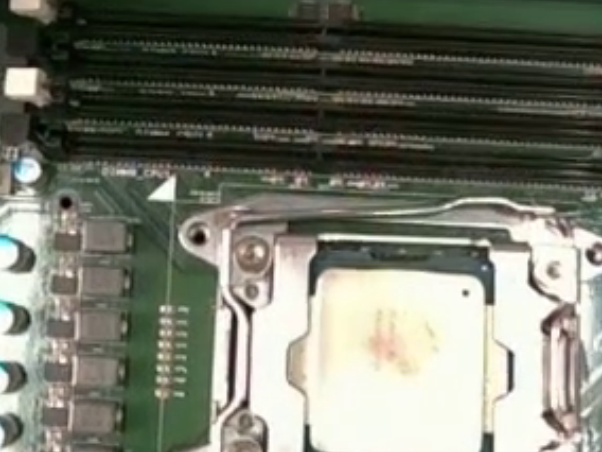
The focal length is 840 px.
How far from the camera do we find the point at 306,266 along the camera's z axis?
19.2cm

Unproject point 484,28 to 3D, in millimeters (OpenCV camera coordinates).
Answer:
(44, -48, 209)

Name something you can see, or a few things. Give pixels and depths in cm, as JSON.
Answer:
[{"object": "cpu cover", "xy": [266, 368], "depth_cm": 18.9}]

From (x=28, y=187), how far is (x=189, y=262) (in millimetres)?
42

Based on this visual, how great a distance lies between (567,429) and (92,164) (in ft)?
0.411

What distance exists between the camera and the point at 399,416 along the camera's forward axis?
188 mm

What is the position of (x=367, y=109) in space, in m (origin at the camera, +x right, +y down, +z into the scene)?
(0.016, -0.028, 0.204)

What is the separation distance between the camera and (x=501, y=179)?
0.205 meters

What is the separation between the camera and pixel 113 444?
188mm

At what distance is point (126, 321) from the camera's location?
192 millimetres

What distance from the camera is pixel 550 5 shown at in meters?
0.212

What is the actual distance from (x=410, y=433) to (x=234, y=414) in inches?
1.55

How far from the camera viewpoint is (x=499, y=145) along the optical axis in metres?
0.206

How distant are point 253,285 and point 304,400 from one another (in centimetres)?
2.8

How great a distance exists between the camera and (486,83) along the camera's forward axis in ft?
0.678
